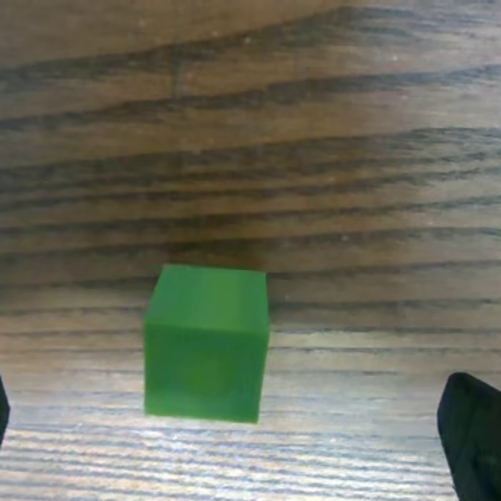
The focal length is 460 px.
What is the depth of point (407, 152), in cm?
10.0
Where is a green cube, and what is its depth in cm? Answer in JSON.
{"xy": [209, 343], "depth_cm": 9.3}
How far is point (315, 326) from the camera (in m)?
0.120
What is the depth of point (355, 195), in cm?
10.5
